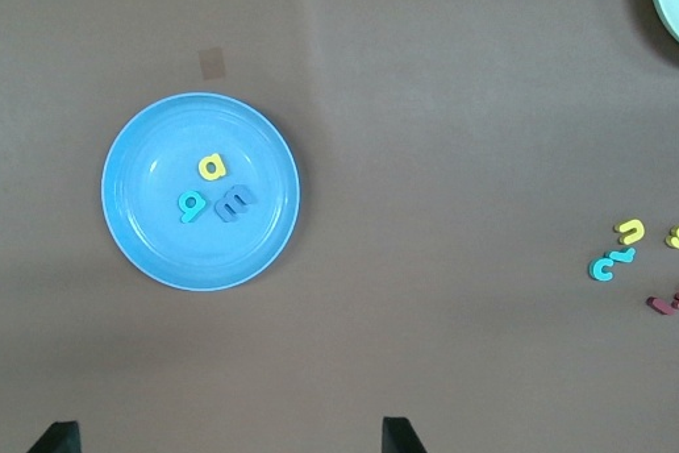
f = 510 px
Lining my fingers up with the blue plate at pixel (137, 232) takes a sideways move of 12cm to the left.
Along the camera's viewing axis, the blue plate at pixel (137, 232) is 53cm out.
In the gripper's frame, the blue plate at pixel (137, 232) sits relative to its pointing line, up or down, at 3cm up.
